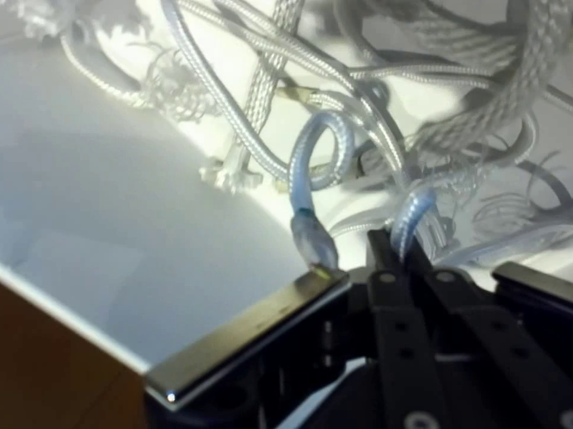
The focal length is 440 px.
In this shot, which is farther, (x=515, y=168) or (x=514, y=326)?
(x=515, y=168)

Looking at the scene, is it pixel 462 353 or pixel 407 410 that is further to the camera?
pixel 462 353

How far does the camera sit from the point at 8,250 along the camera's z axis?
202mm

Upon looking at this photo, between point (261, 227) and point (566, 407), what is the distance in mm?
260

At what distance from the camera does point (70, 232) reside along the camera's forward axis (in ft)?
0.750

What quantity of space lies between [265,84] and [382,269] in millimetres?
168

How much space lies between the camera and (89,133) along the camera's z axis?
263 millimetres

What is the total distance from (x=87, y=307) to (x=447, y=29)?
9.21 inches

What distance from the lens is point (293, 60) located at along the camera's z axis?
255 millimetres

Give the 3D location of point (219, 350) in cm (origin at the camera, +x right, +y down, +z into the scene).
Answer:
(-1.5, 3.0, 9.8)

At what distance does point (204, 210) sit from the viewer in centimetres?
29.7

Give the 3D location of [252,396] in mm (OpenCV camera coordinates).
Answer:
(-7, 36, 86)

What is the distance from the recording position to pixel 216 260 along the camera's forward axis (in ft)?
0.931

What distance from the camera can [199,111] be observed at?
0.964 ft

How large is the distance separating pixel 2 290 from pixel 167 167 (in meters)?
0.127

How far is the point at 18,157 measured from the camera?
224mm

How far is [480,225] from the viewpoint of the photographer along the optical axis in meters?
0.288

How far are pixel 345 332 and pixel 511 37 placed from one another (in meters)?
0.192

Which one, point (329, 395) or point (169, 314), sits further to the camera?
point (169, 314)

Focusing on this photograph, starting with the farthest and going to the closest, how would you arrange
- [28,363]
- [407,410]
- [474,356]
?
[28,363] > [474,356] > [407,410]

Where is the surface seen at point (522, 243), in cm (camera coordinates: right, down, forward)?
(15.8, 1.9, 28.2)

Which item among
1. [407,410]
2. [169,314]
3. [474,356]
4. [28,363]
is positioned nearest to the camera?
[407,410]

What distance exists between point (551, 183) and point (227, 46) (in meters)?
0.218
